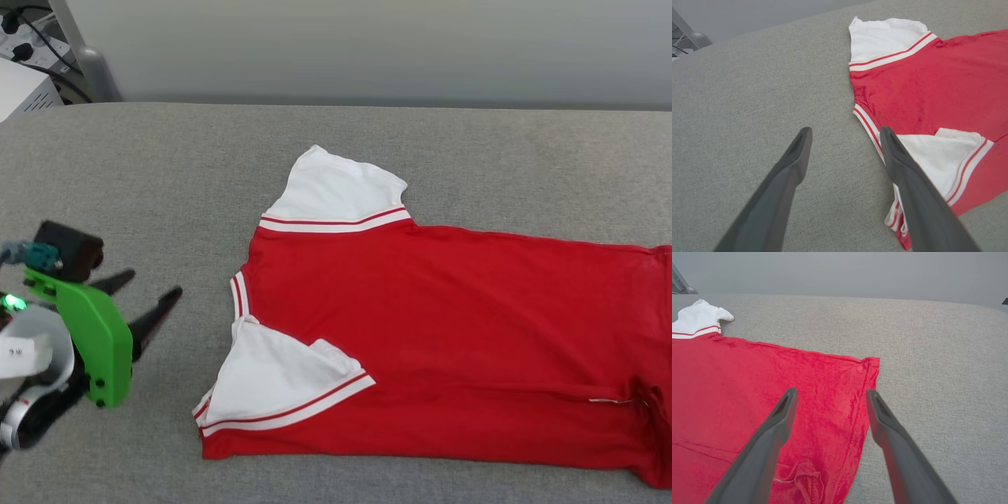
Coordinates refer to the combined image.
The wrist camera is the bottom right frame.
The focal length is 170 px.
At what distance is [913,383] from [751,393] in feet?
0.678

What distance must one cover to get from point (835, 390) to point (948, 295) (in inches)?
17.87

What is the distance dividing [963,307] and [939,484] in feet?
1.236

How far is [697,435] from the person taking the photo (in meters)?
0.181

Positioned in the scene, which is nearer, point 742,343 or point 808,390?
point 808,390

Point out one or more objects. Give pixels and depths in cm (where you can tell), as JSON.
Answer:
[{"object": "garment", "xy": [723, 399], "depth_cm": 20.6}, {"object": "hem", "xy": [865, 413]}]

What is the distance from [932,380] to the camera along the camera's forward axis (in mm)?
231

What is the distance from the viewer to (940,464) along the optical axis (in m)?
0.179

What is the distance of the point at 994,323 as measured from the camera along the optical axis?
0.307 m

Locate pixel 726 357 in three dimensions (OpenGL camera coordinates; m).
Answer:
(-0.168, 0.030, -0.240)

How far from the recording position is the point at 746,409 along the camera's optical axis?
0.655 feet

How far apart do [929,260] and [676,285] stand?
145.7cm

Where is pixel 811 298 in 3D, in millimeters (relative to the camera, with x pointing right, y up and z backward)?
(-56, 159, -340)

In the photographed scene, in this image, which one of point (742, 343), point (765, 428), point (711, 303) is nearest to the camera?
point (765, 428)

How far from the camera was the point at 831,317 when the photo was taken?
0.302 metres

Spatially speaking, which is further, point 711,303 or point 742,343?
point 711,303

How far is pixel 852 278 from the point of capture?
469 millimetres

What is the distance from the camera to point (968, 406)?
21.3 cm
